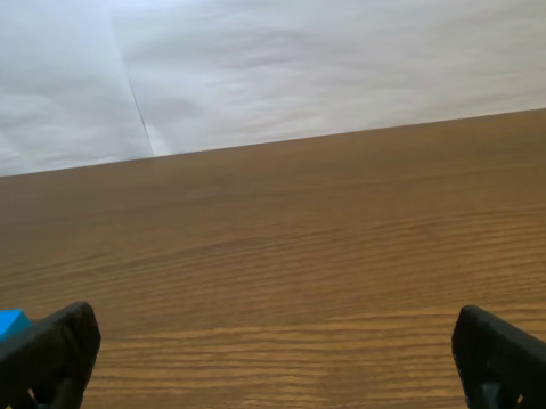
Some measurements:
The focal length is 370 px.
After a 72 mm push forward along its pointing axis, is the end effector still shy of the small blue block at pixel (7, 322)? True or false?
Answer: true
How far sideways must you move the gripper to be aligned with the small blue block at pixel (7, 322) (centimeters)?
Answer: Should be 23.3 cm left.
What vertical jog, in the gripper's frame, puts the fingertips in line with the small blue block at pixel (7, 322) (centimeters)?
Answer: Shift 16.4 cm down.
